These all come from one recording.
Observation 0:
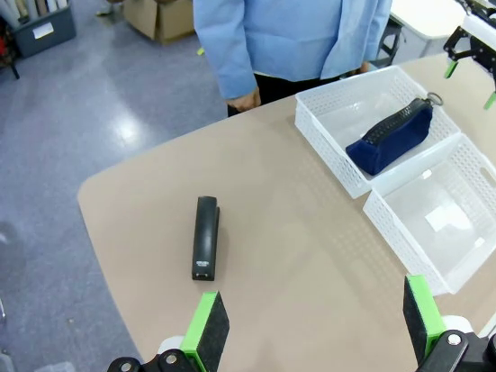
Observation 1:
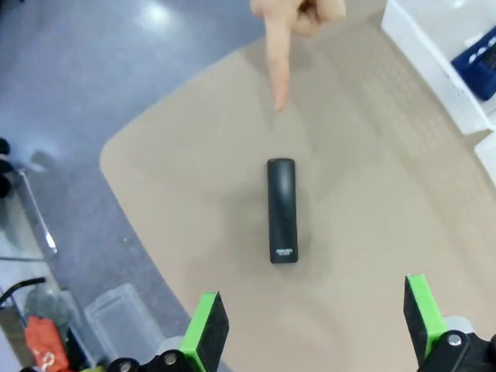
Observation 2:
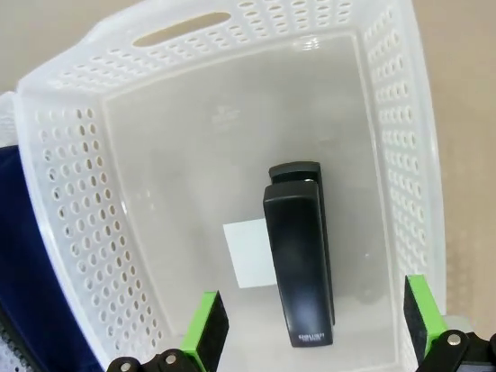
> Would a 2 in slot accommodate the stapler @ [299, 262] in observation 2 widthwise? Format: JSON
{"answer": true}
